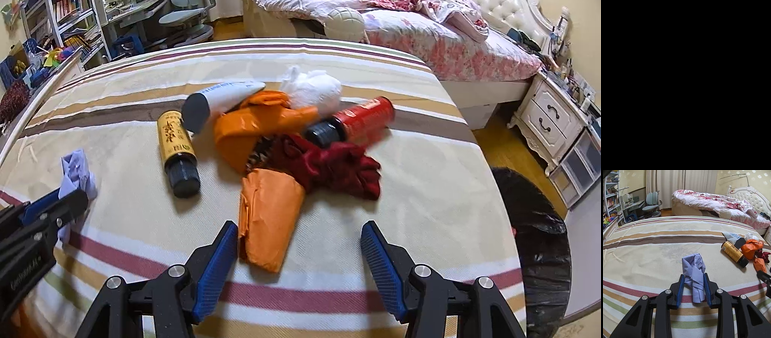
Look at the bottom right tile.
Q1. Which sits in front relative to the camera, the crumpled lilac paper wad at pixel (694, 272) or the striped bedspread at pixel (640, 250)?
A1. the crumpled lilac paper wad

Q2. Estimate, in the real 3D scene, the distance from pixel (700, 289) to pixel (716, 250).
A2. 10.7 cm

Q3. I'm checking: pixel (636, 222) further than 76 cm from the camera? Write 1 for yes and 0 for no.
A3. 0

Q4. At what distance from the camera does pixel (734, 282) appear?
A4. 11.6 cm

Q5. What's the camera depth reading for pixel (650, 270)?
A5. 13.6 cm

